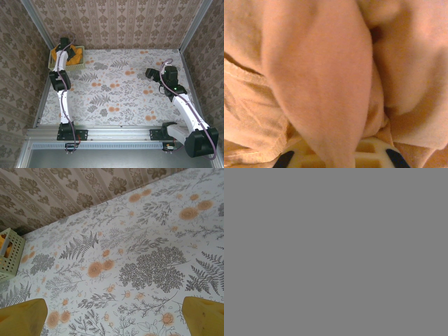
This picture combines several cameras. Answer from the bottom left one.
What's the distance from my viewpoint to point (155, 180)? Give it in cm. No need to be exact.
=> 46
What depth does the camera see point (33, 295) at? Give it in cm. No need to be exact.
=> 44
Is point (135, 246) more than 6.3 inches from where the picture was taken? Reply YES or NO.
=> YES
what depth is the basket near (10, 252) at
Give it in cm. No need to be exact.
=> 54
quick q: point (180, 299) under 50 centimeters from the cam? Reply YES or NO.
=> YES
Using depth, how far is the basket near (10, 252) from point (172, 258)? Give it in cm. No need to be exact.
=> 59
